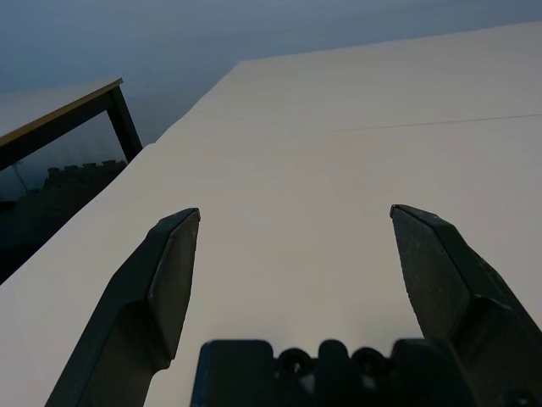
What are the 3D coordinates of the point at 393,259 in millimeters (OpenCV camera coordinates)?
(82, 38, 227)

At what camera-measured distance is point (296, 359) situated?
63 millimetres

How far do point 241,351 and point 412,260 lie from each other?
2.62 inches

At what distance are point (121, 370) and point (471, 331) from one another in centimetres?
7.8

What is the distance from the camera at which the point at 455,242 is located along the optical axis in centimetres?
8.8

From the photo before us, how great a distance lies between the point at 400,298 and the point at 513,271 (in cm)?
7.5

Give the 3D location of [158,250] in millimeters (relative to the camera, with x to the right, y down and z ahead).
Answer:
(-31, 13, 90)

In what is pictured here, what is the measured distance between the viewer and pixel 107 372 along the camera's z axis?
6.5cm

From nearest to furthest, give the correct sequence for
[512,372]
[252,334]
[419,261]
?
[512,372] < [419,261] < [252,334]

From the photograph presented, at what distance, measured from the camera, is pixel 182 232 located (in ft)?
0.342

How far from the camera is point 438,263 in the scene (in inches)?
3.50

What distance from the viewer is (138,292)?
7.6 cm

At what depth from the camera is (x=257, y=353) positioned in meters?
0.062

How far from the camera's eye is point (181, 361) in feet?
0.606

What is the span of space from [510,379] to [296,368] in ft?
0.141

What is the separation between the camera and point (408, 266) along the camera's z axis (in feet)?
0.353

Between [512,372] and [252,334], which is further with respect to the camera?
[252,334]

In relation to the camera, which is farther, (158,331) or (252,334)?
(252,334)

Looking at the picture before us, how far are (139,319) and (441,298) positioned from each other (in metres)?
0.074

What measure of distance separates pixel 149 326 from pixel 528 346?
0.079 metres

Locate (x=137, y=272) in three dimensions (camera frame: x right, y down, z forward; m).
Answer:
(-0.033, 0.017, 0.082)

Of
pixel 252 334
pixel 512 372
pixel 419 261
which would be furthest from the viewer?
pixel 252 334

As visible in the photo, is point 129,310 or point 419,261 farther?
point 419,261
